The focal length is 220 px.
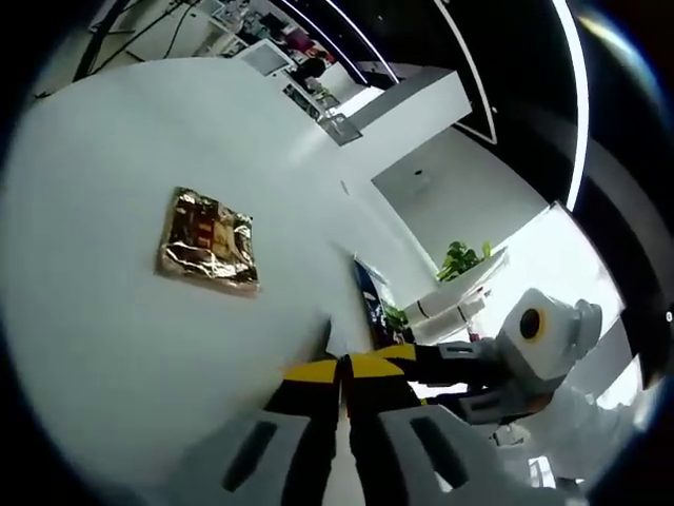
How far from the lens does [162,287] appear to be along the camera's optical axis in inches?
3.02

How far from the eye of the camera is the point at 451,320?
0.267 m

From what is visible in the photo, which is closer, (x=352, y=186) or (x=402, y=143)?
(x=352, y=186)

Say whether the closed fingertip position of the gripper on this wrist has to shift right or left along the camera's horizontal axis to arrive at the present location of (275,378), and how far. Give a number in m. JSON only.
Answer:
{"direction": "left", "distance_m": 0.032}

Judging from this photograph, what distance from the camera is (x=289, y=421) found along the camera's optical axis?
53 mm

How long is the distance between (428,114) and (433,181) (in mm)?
1079

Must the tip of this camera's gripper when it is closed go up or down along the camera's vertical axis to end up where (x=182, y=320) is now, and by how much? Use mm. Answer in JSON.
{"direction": "up", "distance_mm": 20}

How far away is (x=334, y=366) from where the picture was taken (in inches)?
3.72

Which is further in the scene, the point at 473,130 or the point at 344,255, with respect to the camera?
the point at 473,130

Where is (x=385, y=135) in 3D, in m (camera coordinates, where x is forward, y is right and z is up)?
(2.639, 0.600, 1.570)

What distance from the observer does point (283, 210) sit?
8.28 inches

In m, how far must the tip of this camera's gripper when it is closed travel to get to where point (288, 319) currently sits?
0.034

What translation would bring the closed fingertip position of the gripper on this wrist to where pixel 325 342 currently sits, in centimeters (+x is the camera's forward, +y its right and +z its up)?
(2.7, -0.8, -1.4)

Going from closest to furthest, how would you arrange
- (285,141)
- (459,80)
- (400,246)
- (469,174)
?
(285,141) < (400,246) < (459,80) < (469,174)

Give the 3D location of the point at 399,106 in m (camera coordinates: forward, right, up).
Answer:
(2.341, 0.752, 1.873)

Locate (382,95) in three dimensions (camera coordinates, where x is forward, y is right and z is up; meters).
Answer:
(2.656, 0.619, 2.335)

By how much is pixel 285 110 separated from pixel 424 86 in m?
2.737

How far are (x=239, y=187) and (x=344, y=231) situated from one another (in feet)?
0.586

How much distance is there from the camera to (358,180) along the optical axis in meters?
0.747

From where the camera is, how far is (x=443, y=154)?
126.28 inches

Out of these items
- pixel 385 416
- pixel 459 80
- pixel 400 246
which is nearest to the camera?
pixel 385 416

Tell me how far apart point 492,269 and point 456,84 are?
3300mm

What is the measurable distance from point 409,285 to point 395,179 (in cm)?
346.9

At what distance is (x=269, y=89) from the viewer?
1.778 ft

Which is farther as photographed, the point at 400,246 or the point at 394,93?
the point at 394,93

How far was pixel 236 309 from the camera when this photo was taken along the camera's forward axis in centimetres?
10.8

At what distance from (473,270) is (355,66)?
6.859 meters
